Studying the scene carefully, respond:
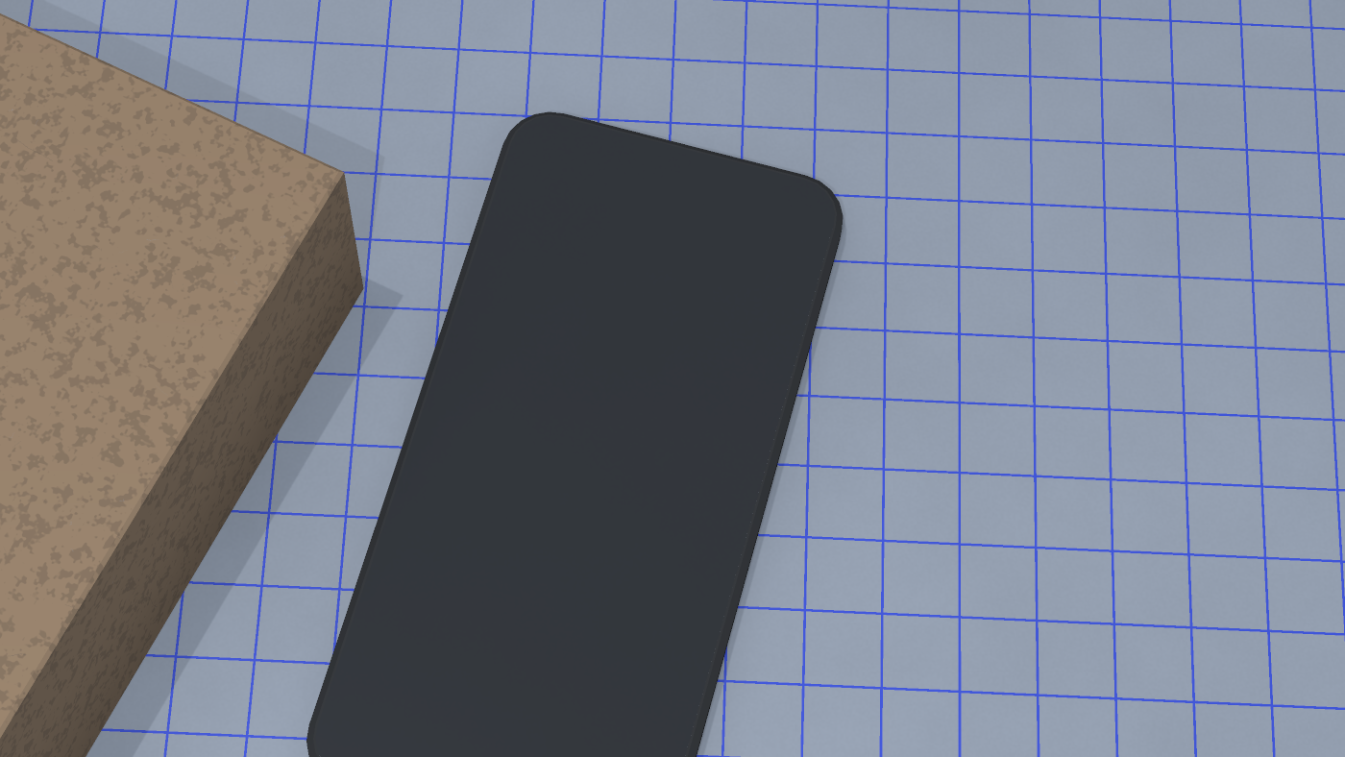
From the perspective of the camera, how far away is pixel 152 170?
581 mm

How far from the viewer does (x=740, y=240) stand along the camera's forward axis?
2.079 feet

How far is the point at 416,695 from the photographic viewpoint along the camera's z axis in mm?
591

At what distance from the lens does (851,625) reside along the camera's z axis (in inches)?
23.96

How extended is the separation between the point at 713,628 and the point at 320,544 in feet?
0.28

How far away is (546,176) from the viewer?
0.64 metres

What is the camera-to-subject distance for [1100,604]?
61.2cm

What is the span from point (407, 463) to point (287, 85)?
0.10 m

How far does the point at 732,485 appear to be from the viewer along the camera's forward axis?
611 millimetres

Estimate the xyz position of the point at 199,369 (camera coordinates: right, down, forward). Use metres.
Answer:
(-0.092, -0.002, 0.565)

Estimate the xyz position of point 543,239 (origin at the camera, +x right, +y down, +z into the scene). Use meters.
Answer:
(-0.028, -0.030, 0.633)

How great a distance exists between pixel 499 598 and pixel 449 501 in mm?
24

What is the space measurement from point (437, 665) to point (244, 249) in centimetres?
9.4

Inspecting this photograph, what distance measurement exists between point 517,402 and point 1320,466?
174mm

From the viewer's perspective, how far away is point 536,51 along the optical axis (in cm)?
66.0

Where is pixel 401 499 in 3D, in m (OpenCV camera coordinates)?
(-0.057, 0.025, 0.608)

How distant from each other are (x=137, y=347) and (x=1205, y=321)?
234 mm

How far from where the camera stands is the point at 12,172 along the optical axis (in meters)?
0.58

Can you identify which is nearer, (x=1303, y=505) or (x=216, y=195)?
(x=216, y=195)
